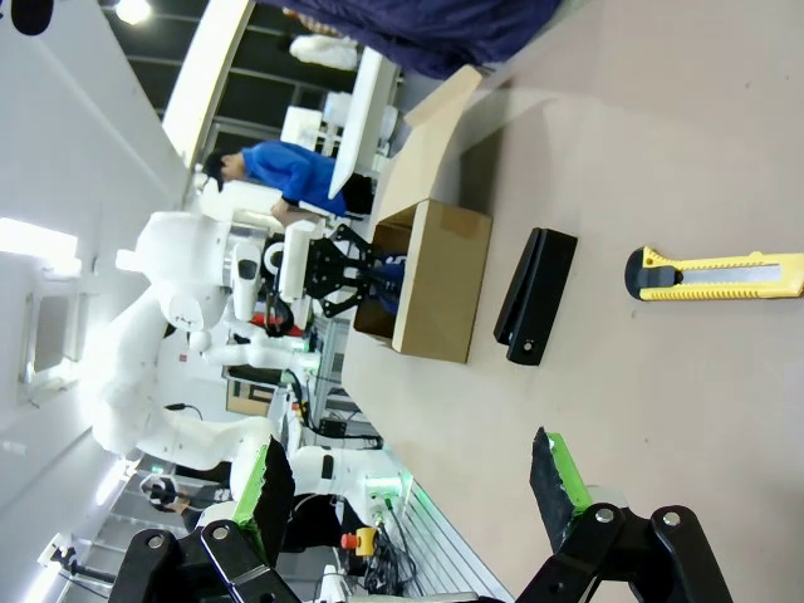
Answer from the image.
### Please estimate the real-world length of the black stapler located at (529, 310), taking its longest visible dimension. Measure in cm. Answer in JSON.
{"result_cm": 12.0}

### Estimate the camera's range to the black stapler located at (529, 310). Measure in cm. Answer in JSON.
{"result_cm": 39.1}

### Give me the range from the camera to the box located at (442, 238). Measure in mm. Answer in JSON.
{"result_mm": 521}

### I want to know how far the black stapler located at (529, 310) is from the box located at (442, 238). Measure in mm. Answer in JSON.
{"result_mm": 168}

